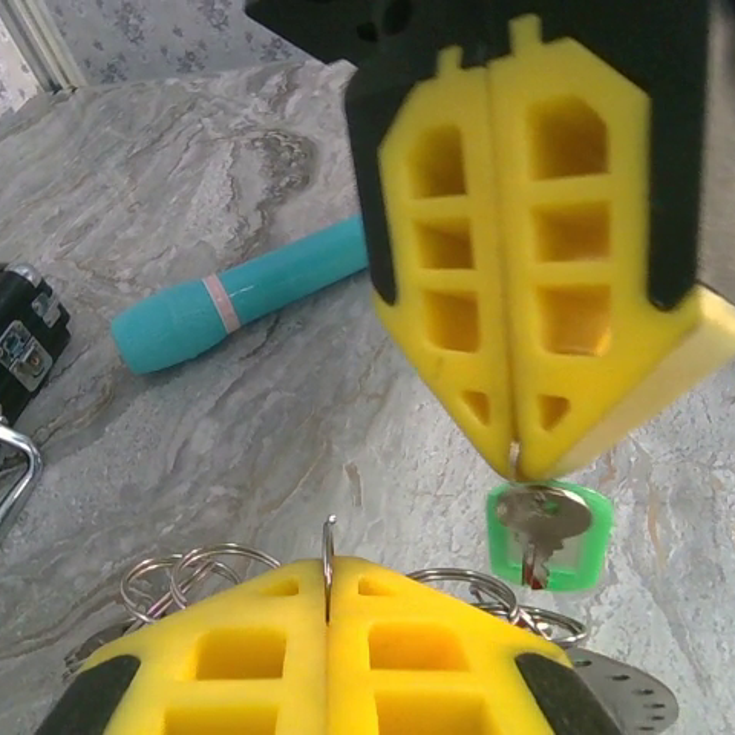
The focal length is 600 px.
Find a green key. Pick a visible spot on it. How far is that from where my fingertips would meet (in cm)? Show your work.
Where the fingertips would meet: at (323, 594), depth ≈ 9.3 cm
Green key: at (547, 527), depth ≈ 10.4 cm
Ahead = object depth − fingertip depth = 10.4 − 9.3 = 1.1 cm
Right of the fingertips ≈ 3.9 cm
Down from the fingertips ≈ -0.7 cm
Distance = √(ahead² + right² + down²) = √(1.1² + 3.9² + (-0.7)²) = 4.1 cm
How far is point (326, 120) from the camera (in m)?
0.524
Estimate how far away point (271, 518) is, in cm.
29.4
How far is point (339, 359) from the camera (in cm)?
34.9
